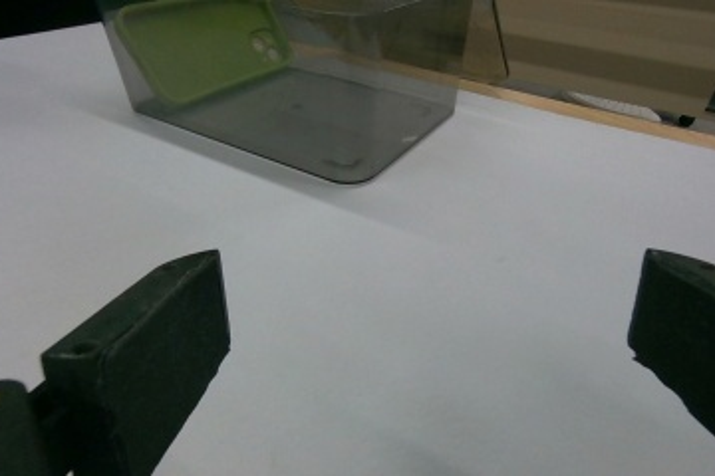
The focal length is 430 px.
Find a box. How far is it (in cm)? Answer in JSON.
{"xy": [312, 82], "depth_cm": 23.4}
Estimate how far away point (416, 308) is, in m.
0.192
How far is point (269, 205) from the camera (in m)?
0.250
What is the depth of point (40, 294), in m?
0.187
